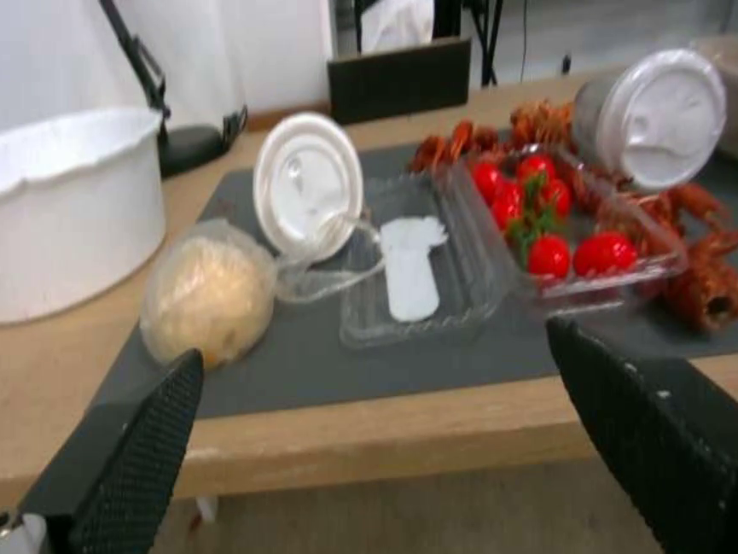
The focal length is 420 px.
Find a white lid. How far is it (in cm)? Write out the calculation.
Location: (308, 180)
Opposite edges: (253, 194), (360, 167)
Span in the image = sqrt((360 - 253)^2 + (194 - 167)^2) = 110 px
Actual span: about 8.8 cm
Depth = focal length * actual span / span in the image = 420 * 8.8 / 110 = 33.6 cm
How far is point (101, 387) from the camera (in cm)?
28.0
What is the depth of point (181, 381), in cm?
10.5
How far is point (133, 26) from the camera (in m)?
0.73
